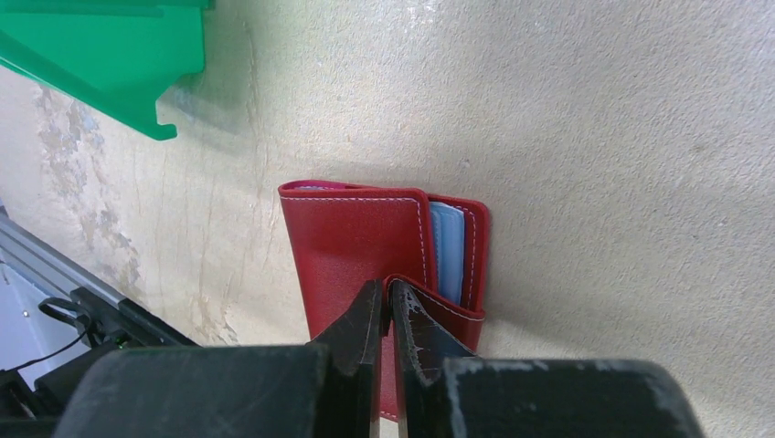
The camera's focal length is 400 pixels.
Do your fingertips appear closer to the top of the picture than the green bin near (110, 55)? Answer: No.
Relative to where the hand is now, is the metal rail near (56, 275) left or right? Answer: Relative to the end effector, the metal rail near (56, 275) falls on the left.
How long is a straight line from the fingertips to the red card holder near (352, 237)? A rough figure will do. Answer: The straight-line distance between the gripper tips and the red card holder near (352, 237) is 1 inch.
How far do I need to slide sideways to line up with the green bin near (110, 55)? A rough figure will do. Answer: The TCP must translate sideways to align with the green bin near (110, 55), by 4 inches to the left.
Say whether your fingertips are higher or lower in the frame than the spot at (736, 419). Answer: In the frame, the fingertips appear higher than the spot at (736, 419).
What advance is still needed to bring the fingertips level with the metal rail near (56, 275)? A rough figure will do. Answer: The gripper's remaining advance to be level with the metal rail near (56, 275) is 6 inches.
